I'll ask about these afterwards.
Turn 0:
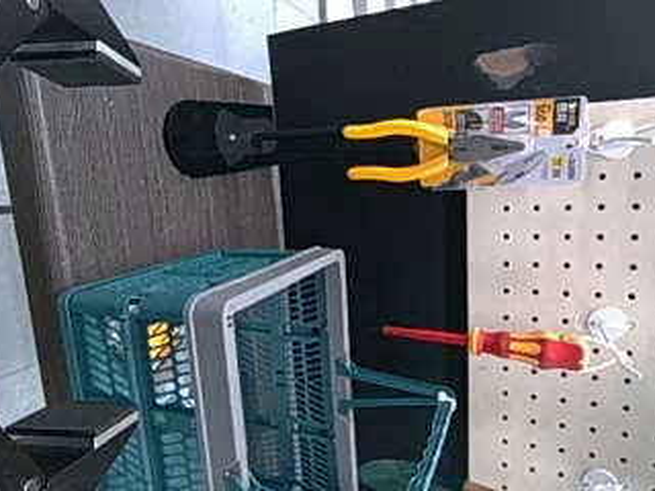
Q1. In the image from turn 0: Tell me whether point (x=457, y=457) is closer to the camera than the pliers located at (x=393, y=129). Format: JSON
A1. {"answer": false}

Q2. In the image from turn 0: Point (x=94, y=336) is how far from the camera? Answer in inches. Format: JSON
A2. {"answer_in": 13.6}

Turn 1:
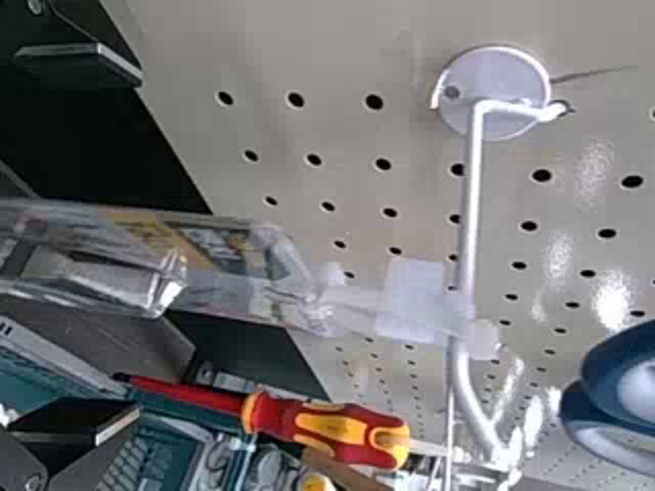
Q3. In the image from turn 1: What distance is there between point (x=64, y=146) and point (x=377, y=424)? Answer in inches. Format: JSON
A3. {"answer_in": 11.7}

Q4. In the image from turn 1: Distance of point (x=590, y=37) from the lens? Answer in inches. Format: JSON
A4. {"answer_in": 4.4}

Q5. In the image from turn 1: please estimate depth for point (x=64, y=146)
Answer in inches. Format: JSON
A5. {"answer_in": 13.3}

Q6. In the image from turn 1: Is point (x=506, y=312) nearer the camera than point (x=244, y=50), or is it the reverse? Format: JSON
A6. {"answer": "point (x=244, y=50)"}

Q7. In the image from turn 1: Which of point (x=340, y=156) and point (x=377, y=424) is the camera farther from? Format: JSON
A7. {"answer": "point (x=377, y=424)"}

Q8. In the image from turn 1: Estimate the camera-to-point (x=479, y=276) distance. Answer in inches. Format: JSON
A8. {"answer_in": 8.5}

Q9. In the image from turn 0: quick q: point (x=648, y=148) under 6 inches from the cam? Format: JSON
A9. {"answer": false}

